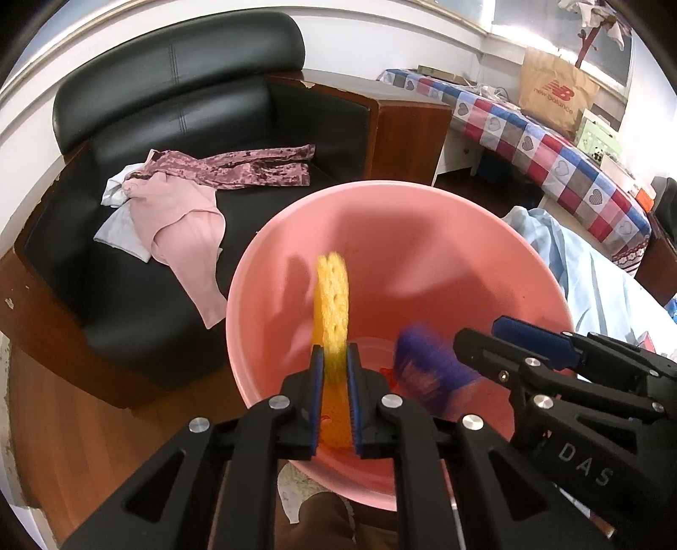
1. depth from camera for pixel <522, 167>
680 mm
2. Estimate how far pixel <439, 245> lies from pixel <345, 298> in the physical scene.
144 mm
3. does the camera sit more than 300 mm from pixel <293, 140>
Reply YES or NO.
YES
